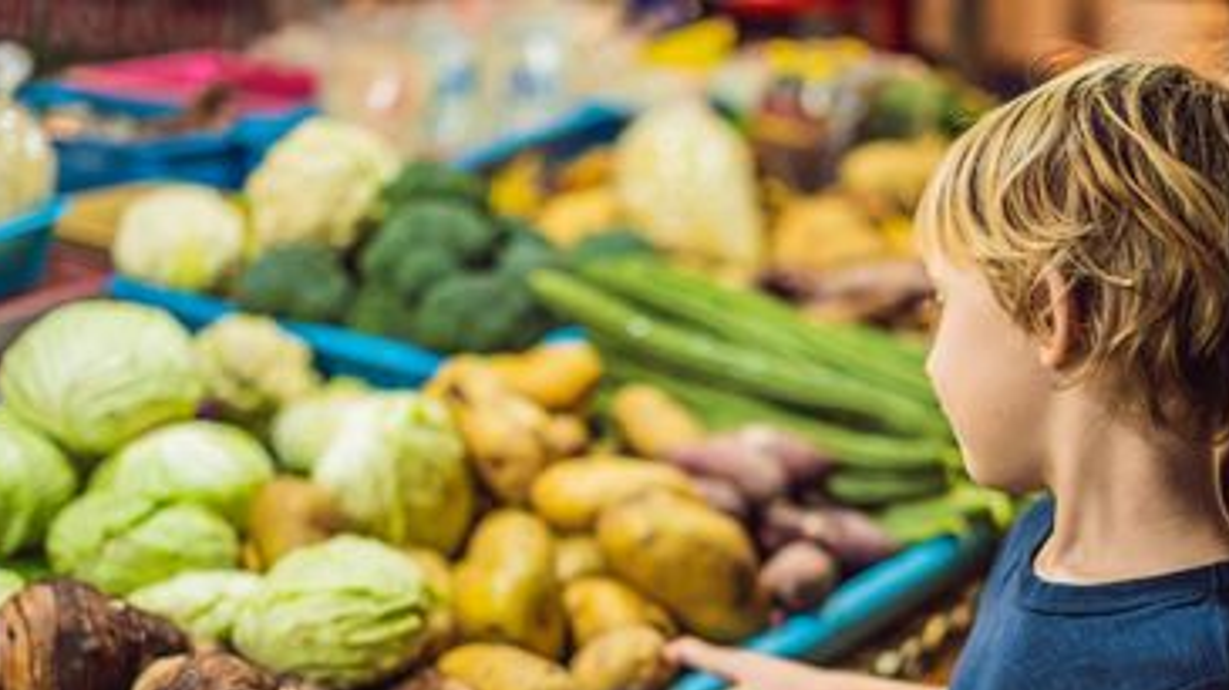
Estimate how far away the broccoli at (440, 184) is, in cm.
363.5
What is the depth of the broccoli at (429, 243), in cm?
347.9
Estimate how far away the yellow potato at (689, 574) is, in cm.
264.3
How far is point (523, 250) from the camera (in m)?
3.531
